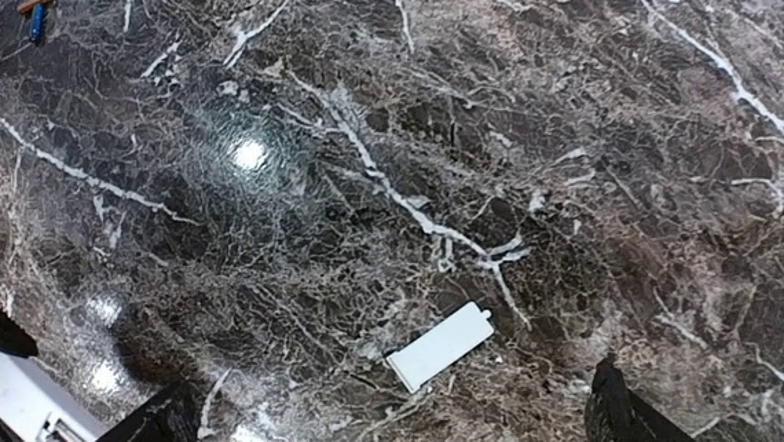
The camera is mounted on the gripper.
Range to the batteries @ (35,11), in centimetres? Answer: around 35.0 cm
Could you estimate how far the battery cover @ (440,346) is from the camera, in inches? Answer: around 10.5 in
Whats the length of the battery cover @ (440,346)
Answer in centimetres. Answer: around 6.7 cm
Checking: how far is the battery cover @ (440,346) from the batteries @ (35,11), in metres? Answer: around 0.464 m
